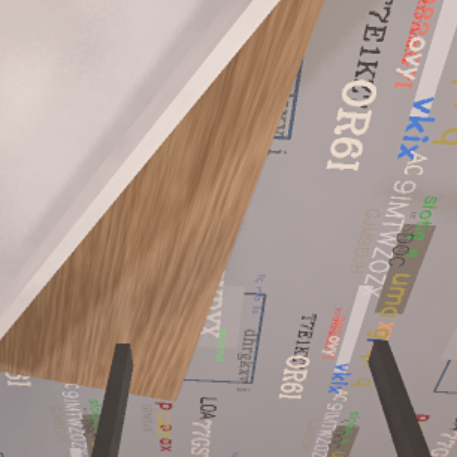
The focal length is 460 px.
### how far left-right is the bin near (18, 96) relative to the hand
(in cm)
left 9.8

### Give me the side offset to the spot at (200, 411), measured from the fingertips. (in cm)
left 2.6

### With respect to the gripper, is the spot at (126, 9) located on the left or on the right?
left

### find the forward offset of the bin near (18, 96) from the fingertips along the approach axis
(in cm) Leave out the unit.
11.5

